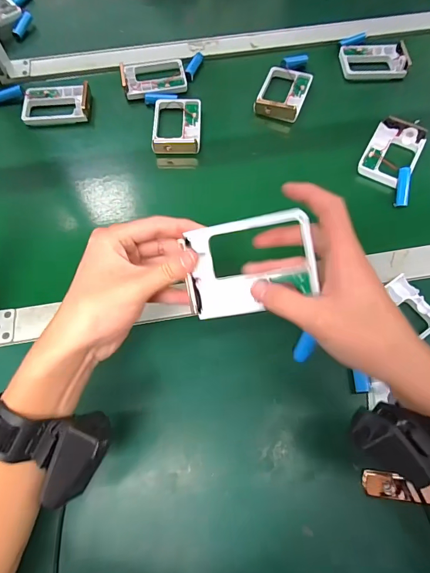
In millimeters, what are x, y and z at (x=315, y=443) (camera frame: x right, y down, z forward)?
(100, 157, 365)

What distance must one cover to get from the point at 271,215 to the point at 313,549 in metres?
0.299

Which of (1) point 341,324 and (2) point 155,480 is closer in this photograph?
(1) point 341,324

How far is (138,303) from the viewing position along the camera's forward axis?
0.266 metres

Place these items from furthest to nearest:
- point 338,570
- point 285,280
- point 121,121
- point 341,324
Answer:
point 121,121 → point 338,570 → point 285,280 → point 341,324

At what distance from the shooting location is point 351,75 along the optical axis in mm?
588

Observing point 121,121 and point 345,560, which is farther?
point 121,121

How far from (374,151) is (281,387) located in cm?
35.7

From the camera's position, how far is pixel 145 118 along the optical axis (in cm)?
56.5

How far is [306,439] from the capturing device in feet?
1.202

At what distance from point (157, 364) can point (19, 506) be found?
16.6 centimetres

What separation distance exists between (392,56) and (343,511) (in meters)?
0.669

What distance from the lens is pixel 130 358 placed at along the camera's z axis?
388mm

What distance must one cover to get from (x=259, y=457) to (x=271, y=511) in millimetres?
47

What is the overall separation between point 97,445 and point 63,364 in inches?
2.34

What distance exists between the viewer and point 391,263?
0.444 metres

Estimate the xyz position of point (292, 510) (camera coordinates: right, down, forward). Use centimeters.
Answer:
(7.2, 21.0, 34.3)

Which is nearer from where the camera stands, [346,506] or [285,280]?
[285,280]

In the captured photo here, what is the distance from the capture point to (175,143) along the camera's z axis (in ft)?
1.693

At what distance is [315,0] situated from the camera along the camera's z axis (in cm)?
82.7

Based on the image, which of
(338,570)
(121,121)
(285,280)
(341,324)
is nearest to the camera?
(341,324)

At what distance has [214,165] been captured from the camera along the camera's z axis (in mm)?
532

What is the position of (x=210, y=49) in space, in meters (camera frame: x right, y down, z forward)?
(-0.008, -0.406, 0.625)
